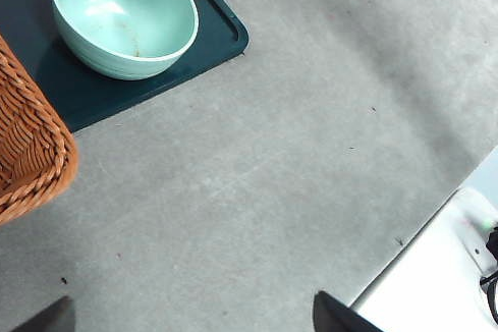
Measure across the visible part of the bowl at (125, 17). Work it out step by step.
Real span ≈ 12.1 cm
Edge pixels: (55, 15), (198, 15)
Span in the image = 198 - 55 = 143 px
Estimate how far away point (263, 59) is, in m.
0.49
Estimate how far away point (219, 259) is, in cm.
37.3
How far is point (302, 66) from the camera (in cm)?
51.4
